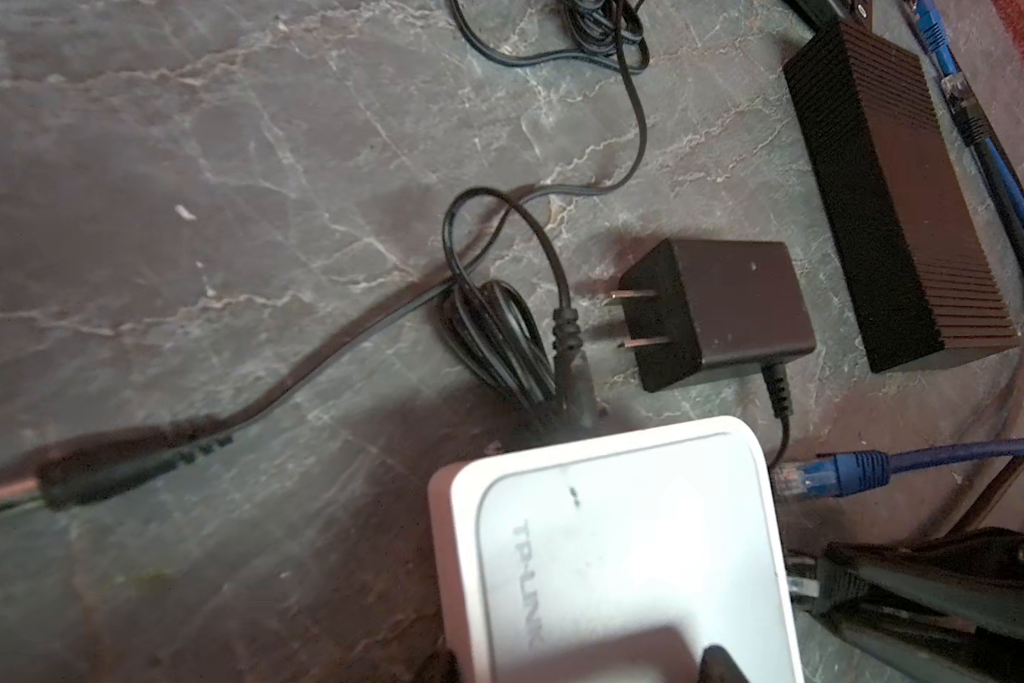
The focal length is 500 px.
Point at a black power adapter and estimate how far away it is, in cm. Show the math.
Pixel: (710, 297)
Edge pixels: (622, 309), (795, 358)
Apparent span = sqrt((795 - 622)^2 + (358 - 309)^2) = 180 px
Actual span ≈ 5.2 cm
Depth = focal length * actual span / apparent span = 500 * 5.2 / 180 = 14.4 cm
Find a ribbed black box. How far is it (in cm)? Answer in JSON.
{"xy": [932, 316], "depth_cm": 18.6}
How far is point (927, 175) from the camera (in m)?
0.21
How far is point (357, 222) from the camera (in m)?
0.12
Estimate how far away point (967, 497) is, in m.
0.22
